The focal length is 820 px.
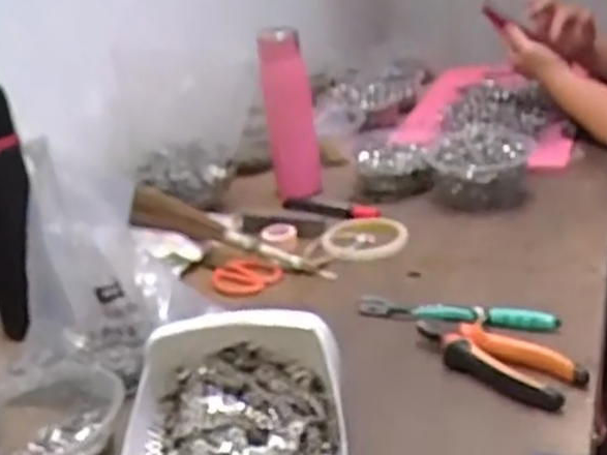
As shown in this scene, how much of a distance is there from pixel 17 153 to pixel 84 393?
236mm

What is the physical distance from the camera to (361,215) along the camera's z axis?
0.96 metres

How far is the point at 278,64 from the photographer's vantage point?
106.4cm

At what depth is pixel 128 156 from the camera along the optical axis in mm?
1076

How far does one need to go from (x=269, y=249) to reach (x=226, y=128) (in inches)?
18.12

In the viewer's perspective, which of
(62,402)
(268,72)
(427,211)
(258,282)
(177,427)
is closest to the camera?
(177,427)

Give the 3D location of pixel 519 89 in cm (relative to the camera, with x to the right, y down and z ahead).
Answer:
(35.0, -22.4, 132.1)

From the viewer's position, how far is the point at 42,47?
1.01 meters

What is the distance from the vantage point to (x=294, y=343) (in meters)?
0.63

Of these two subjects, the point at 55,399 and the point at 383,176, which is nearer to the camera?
the point at 55,399

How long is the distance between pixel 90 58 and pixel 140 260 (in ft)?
1.25

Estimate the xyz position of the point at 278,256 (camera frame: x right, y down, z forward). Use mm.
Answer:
(-27, 32, 895)

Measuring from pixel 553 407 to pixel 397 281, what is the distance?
0.913ft

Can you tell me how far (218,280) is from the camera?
86.6 centimetres

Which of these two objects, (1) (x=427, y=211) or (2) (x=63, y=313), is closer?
(2) (x=63, y=313)

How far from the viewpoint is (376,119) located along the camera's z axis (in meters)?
1.30

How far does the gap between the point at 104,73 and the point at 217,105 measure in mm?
260

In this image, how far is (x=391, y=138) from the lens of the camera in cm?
110.2

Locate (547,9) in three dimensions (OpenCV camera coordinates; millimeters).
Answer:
(437, -390, 1458)

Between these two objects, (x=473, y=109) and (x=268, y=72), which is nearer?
(x=268, y=72)

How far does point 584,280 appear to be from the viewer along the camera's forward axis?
2.643ft

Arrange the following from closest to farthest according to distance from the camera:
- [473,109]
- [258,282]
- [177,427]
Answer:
[177,427] → [258,282] → [473,109]

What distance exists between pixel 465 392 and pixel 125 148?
1.996ft
